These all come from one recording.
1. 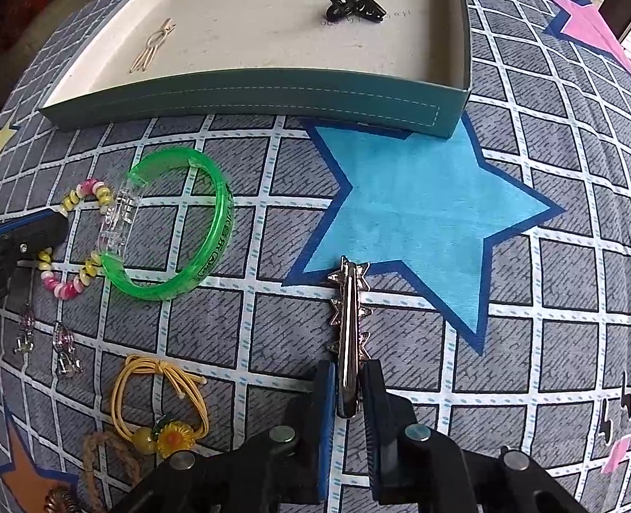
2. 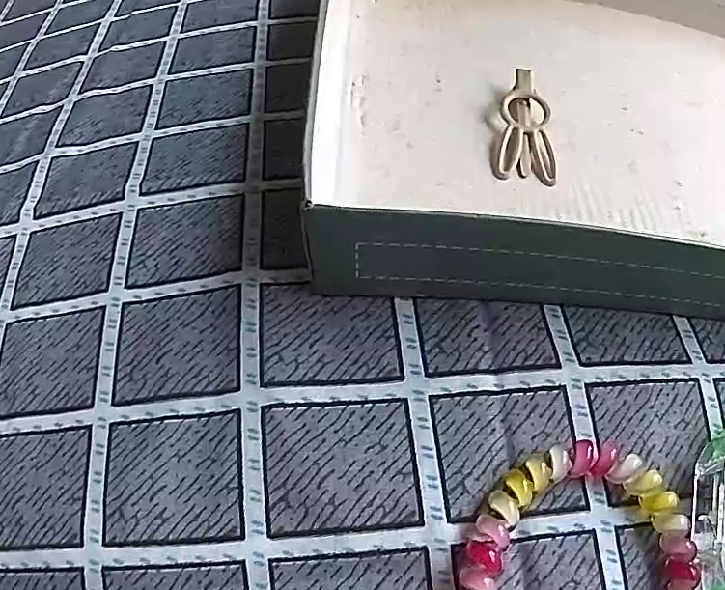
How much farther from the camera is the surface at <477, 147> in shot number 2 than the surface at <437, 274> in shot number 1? 73mm
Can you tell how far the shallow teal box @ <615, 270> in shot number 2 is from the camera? Roughly 150mm
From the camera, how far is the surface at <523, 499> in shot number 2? Roughly 129mm
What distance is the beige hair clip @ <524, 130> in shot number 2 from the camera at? Roughly 201mm
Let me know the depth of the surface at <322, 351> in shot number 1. Roughly 126mm
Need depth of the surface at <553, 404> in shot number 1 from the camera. Roughly 105mm
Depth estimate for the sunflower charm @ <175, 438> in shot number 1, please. Roughly 114mm
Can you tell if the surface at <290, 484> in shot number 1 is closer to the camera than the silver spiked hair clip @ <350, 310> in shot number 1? Yes
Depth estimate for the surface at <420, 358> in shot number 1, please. Roughly 121mm
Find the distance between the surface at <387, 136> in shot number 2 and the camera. Roughly 205mm
